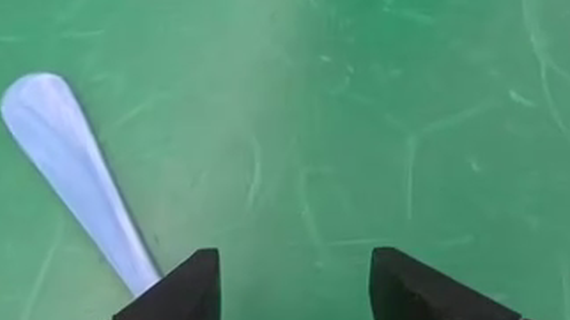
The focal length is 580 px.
Operator: Going 2 cm along the direction the fingers point: short of the light blue-handled fork at (78, 177) still?
Robot: yes
Operator: Which direction, left or right, aligns the end effector with the light blue-handled fork at (78, 177)?
Robot: left
